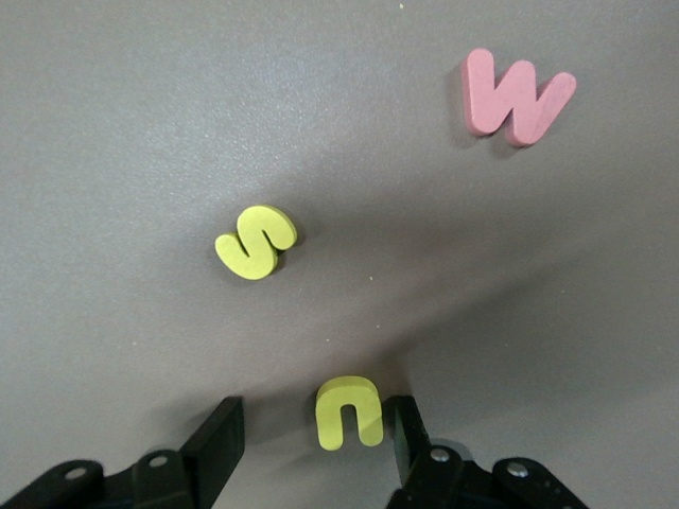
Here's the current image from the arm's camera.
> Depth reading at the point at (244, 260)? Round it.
Close to 13 cm.
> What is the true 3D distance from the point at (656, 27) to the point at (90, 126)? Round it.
Somewhere around 19 cm.
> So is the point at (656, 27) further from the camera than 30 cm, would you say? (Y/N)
N.
